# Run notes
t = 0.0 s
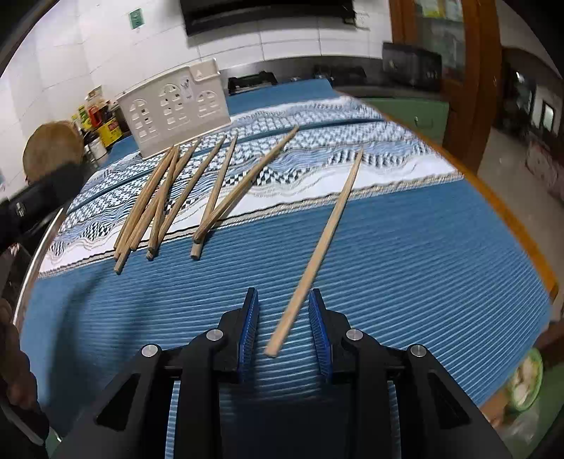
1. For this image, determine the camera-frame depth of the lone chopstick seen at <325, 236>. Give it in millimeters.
162 millimetres
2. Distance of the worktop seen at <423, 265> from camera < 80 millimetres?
no
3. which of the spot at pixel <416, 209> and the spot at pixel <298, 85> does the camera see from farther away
the spot at pixel <298, 85>
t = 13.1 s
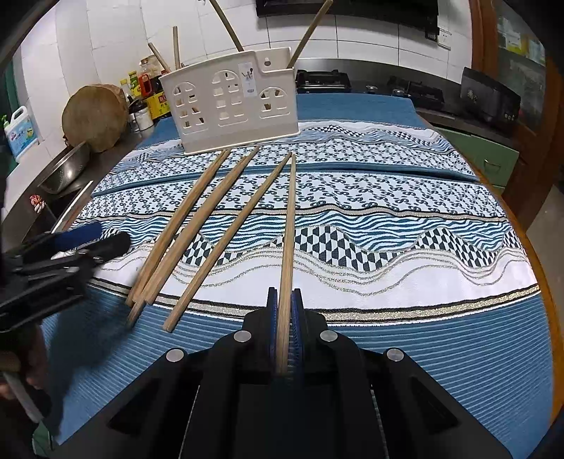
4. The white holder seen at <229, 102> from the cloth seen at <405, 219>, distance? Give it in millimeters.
265 millimetres
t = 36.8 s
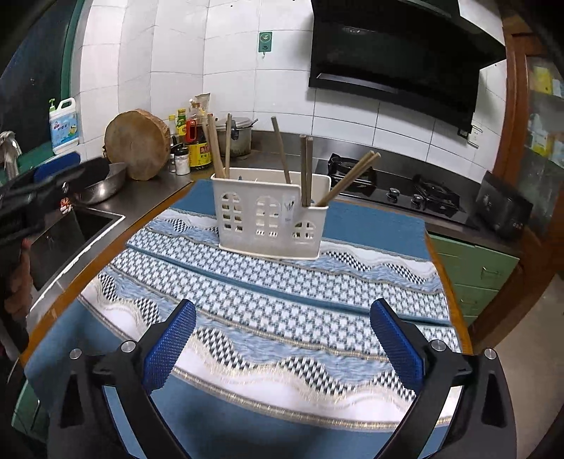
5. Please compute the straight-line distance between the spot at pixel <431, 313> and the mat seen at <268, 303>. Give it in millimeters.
281 millimetres
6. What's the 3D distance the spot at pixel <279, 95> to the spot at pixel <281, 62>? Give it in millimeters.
190 millimetres
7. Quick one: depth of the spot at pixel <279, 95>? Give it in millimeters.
951 millimetres
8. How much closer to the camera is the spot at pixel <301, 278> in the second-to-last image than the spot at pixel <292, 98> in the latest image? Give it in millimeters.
793 millimetres
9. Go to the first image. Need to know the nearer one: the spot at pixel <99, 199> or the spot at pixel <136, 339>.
the spot at pixel <136, 339>
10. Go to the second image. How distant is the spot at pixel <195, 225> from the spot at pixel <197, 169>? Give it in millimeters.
118 millimetres
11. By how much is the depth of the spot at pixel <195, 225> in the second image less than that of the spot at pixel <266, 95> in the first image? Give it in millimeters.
268 millimetres
